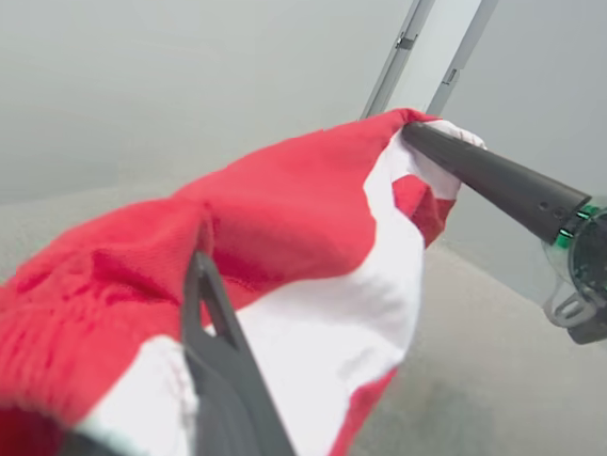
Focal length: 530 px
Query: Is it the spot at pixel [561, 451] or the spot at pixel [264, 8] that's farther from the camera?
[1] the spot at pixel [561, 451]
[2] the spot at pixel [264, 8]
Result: 2
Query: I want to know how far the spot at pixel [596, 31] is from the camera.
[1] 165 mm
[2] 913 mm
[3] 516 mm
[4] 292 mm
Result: 2
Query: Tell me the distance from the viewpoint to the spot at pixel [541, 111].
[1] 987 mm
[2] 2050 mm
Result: 1
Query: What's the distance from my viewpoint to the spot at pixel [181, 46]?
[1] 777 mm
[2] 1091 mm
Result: 1
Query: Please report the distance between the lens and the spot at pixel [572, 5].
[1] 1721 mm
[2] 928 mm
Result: 2
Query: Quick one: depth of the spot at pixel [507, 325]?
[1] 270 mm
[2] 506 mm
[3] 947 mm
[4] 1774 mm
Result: 2
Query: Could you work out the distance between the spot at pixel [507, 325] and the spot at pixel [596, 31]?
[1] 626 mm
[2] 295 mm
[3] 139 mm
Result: 1
